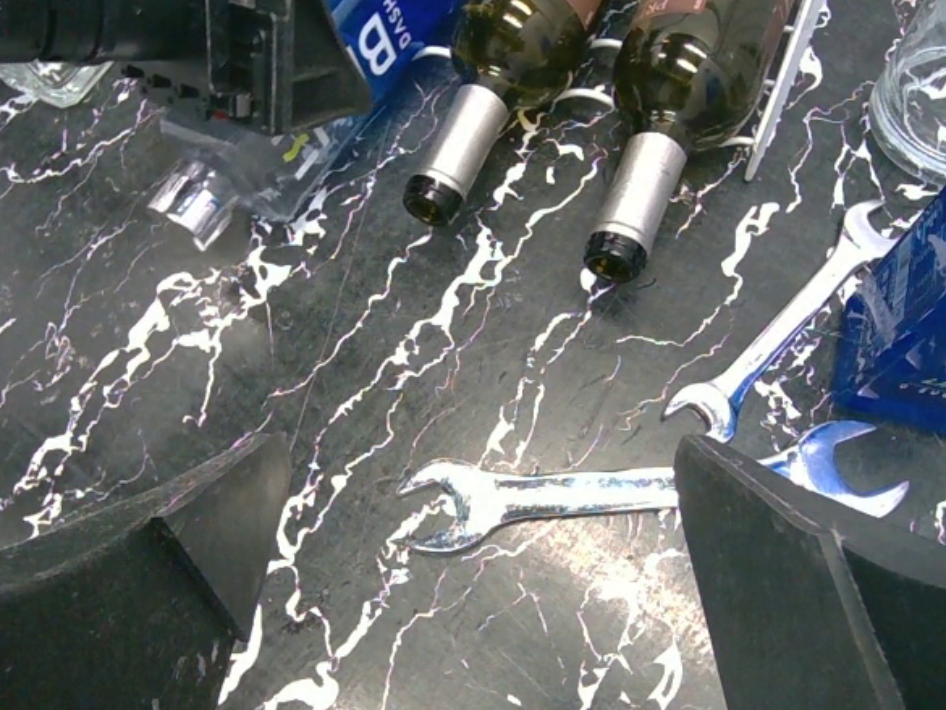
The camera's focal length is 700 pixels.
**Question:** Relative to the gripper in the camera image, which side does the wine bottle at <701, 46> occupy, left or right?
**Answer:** Right.

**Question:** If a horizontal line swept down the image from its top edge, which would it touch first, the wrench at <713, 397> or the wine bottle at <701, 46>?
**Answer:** The wine bottle.

